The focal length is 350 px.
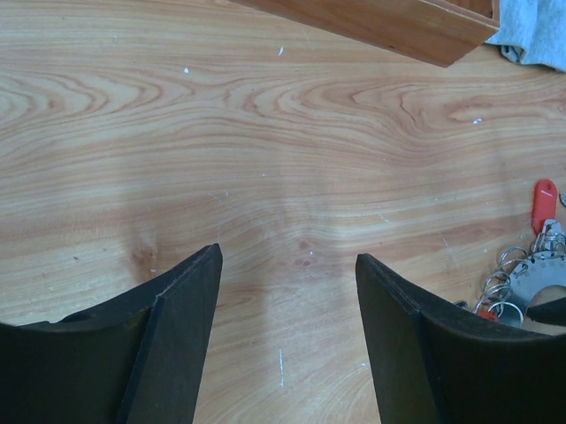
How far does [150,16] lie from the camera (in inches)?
8.08

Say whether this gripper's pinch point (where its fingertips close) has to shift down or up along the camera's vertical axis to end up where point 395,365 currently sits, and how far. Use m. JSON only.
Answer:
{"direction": "down", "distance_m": 0.022}

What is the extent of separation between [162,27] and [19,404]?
21.6cm

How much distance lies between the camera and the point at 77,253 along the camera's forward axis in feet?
0.579

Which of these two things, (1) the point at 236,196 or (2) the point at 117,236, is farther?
(1) the point at 236,196

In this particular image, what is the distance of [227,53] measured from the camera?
0.217 meters

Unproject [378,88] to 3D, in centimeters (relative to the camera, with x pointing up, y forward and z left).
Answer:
(9.1, 24.8, -6.5)

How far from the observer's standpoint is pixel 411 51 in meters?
0.255

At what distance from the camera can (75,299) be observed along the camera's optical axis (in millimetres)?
173

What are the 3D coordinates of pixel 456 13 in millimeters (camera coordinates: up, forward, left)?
(128, 216, -107)

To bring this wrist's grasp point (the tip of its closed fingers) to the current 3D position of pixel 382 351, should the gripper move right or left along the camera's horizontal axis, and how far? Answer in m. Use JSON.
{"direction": "right", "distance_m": 0.029}

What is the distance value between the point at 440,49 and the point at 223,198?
191 millimetres

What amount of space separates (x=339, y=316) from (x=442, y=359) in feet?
0.509

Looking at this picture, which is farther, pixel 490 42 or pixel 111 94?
pixel 490 42

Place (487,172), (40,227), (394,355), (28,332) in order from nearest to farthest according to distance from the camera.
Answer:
(28,332) → (394,355) → (40,227) → (487,172)

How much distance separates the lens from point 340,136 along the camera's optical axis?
23.3cm

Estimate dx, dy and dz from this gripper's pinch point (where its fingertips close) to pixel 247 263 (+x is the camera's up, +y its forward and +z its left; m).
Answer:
(-0.010, 0.053, 0.023)

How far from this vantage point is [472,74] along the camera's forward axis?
279 millimetres

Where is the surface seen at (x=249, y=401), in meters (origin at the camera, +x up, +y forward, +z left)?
(-0.104, 0.192, 0.022)

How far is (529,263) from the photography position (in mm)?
264

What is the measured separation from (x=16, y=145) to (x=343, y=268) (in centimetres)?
19.3

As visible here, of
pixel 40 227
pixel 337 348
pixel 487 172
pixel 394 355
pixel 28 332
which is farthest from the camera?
pixel 487 172

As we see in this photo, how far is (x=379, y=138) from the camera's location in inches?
9.55

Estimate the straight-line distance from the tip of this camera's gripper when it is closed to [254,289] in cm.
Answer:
6.1

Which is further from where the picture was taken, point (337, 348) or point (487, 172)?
point (487, 172)

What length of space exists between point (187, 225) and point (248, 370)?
89 millimetres

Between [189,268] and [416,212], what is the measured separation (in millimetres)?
178
